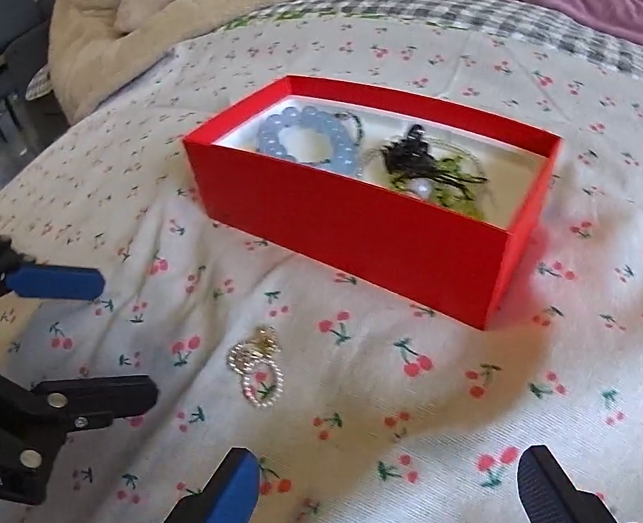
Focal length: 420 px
Quick one: depth of the point at (160, 219)? In centimetres, please. Just the number.
25.2
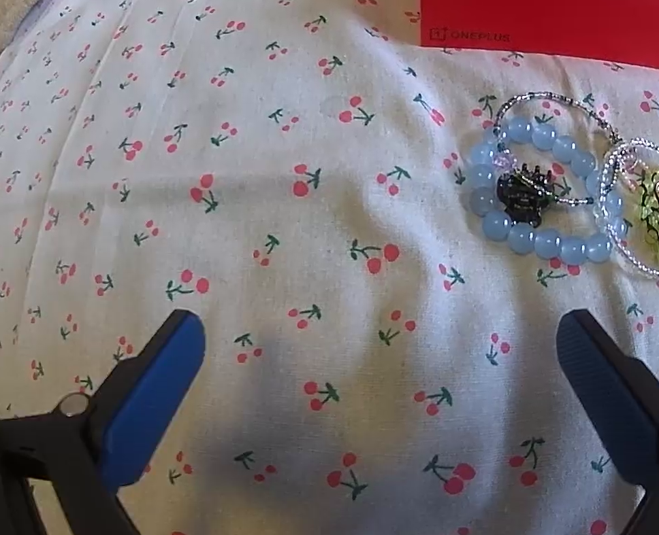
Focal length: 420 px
Quick one: depth of the point at (376, 453)? In centimetres, please. Just the number.
13.3
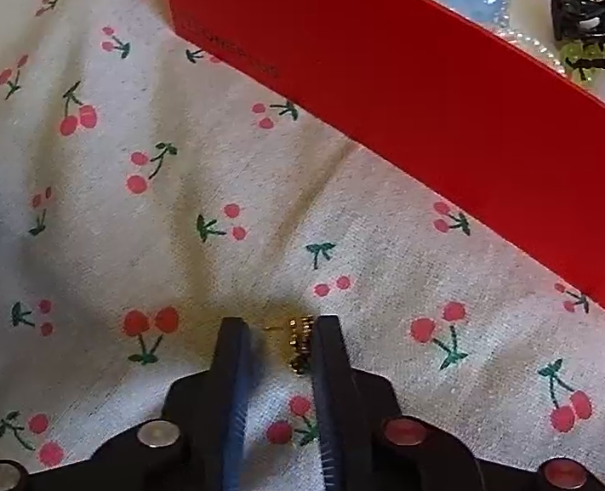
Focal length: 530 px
Quick one: depth of the point at (287, 107)? In centimetres, please. Just the number.
14.8
